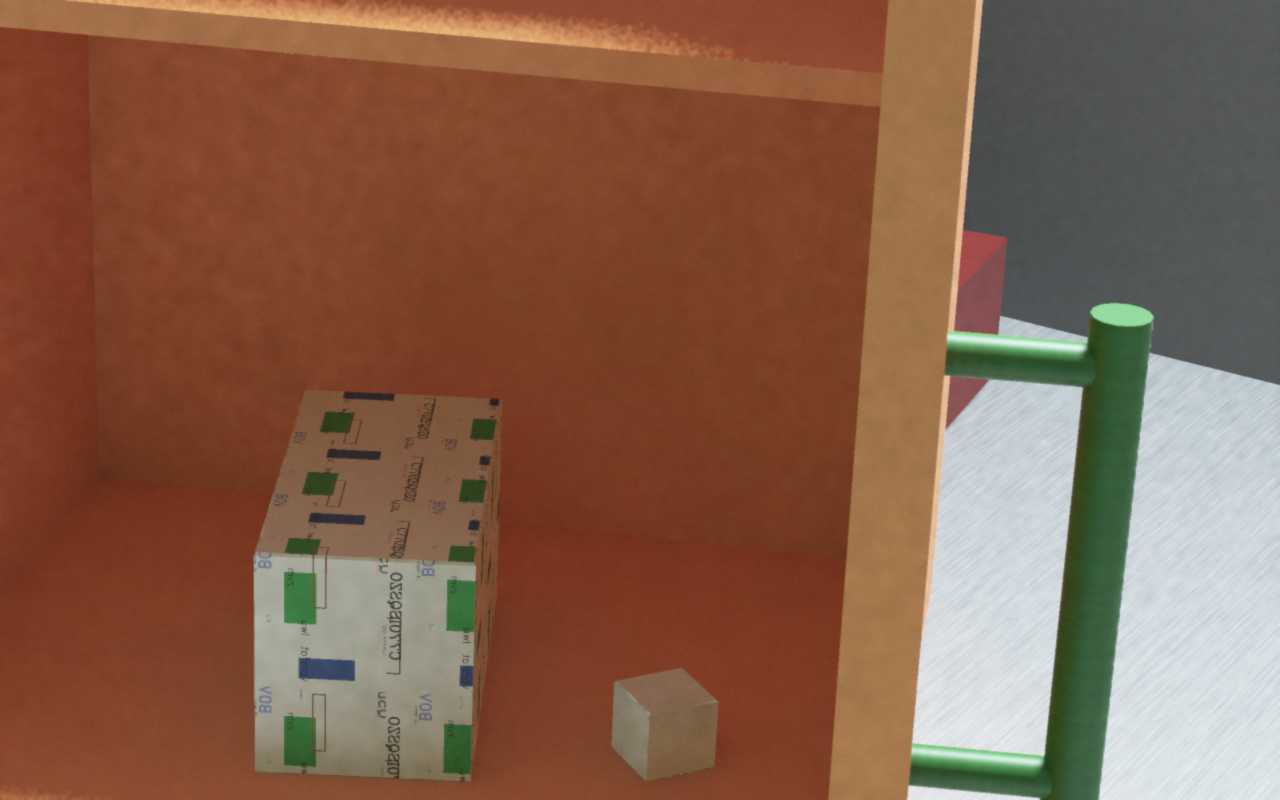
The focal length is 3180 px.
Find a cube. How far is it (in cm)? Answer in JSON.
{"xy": [664, 724], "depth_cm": 101.1}
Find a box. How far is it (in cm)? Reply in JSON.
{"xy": [378, 587], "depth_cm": 98.5}
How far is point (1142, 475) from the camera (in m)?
1.282
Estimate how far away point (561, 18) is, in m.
0.882
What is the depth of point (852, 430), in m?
1.156
